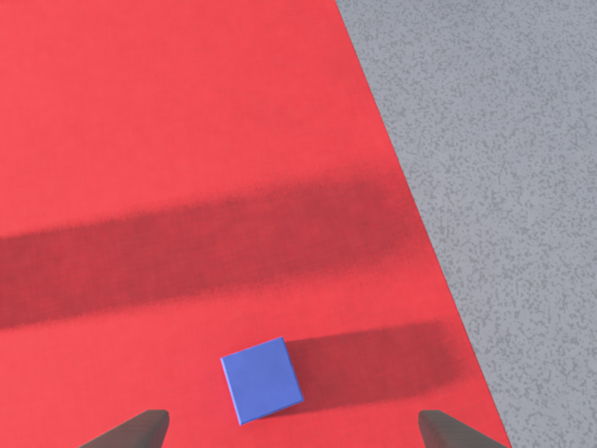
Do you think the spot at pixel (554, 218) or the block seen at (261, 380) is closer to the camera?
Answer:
block seen at (261, 380)
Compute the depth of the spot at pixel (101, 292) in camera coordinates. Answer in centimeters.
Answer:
33.4
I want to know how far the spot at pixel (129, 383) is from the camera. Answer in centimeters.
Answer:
31.5
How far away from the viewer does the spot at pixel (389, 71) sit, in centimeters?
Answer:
145.8
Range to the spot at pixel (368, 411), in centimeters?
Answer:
32.6
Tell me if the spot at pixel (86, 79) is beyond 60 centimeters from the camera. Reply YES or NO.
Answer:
NO
